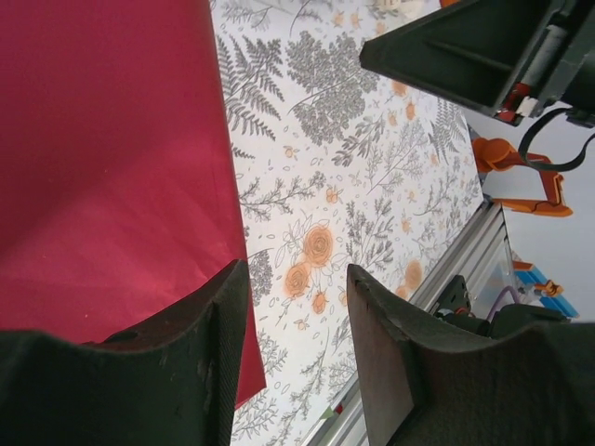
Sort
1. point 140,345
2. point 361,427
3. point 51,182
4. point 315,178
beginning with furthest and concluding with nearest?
1. point 361,427
2. point 315,178
3. point 51,182
4. point 140,345

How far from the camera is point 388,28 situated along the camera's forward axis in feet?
1.419

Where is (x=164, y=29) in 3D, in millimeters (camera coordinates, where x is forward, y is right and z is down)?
(212, -76, -114)

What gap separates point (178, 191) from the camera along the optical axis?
22.6 centimetres

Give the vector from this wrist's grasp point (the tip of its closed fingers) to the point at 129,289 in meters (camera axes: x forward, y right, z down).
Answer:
(0.052, -0.093, 0.018)

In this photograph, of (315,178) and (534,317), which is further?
(534,317)

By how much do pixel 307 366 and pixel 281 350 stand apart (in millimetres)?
39

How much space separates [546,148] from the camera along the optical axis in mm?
586

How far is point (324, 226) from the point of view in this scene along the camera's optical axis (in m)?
0.360

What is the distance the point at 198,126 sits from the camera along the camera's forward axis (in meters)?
0.234

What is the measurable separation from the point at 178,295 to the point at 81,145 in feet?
0.330

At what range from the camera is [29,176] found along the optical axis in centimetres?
16.7

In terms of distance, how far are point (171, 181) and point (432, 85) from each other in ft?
0.530

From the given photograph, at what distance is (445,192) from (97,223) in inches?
18.67

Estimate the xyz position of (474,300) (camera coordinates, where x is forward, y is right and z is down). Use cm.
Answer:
(60.1, 30.0, 12.8)

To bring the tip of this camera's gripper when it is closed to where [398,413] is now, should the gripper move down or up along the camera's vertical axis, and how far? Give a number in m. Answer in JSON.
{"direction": "down", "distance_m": 0.020}

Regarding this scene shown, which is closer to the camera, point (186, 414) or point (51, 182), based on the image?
point (186, 414)

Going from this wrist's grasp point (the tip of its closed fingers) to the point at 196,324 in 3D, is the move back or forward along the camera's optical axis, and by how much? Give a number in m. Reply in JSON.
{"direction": "back", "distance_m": 0.065}

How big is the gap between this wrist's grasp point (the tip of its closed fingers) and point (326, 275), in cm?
21.8

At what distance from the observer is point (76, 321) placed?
18.2cm

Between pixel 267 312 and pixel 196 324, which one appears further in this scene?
pixel 267 312

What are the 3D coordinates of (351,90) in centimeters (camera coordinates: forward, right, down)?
(38.7, 6.2, -14.2)

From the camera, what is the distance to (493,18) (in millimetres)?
185

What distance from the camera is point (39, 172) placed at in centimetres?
17.1

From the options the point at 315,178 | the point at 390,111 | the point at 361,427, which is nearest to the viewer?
the point at 315,178

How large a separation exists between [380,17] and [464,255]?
0.370 meters

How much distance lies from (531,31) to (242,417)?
1.060 ft
